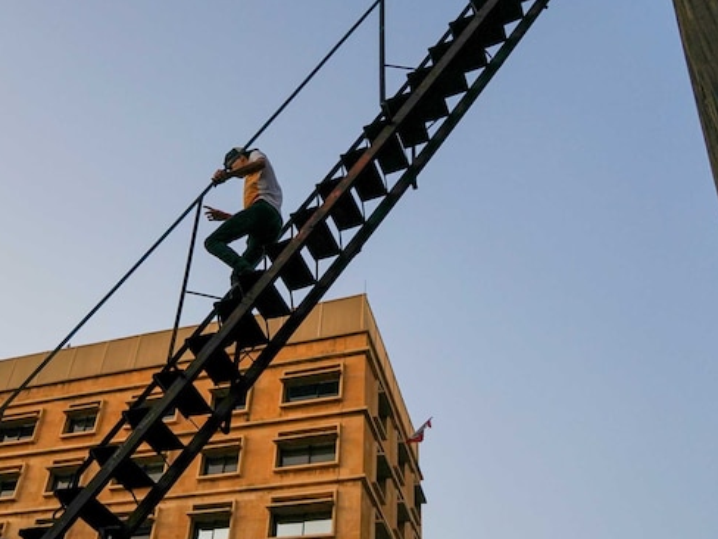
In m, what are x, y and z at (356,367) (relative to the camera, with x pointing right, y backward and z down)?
(-0.16, -30.50, 3.95)

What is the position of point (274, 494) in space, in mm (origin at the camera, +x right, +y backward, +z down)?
(-3168, -27600, 8323)

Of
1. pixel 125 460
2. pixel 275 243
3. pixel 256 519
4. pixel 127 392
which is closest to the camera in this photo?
pixel 125 460

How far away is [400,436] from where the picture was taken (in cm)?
3422

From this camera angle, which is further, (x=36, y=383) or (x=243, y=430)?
(x=36, y=383)

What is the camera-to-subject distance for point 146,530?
92.2 feet

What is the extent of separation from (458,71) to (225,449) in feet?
77.1

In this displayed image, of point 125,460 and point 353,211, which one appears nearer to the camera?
point 125,460

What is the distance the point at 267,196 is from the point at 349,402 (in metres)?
22.5

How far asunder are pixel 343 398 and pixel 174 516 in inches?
313

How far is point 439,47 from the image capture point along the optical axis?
8.70 m

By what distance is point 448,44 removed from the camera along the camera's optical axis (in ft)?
28.6

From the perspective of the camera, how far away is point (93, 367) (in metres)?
34.3

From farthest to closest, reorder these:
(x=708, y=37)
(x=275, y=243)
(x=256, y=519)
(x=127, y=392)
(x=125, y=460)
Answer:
1. (x=127, y=392)
2. (x=256, y=519)
3. (x=275, y=243)
4. (x=125, y=460)
5. (x=708, y=37)

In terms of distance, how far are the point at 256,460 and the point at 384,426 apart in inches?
237

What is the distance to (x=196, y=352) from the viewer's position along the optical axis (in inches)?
274

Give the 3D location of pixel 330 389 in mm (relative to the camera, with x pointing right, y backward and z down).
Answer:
(-1217, -30388, 4842)

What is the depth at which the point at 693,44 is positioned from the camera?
427cm

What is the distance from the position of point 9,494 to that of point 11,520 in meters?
1.50

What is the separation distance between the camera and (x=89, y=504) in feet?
20.9

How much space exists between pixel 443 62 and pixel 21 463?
3001 centimetres

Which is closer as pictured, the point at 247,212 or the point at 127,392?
the point at 247,212

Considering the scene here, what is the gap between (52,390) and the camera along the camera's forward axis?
112ft
